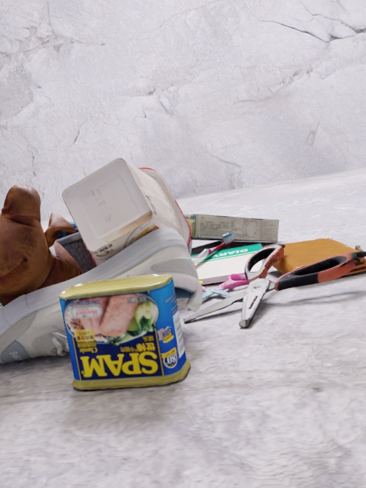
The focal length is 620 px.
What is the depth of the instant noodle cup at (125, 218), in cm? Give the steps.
Endpoints: (63, 191), (190, 241)
Real span ≈ 14.8 cm
Apparent span = √((190 - 63)² + (241 - 191)²) = 136 px
Distance = focal length × real span / apparent span = 620 × 14.8 / 136 = 67.5 cm
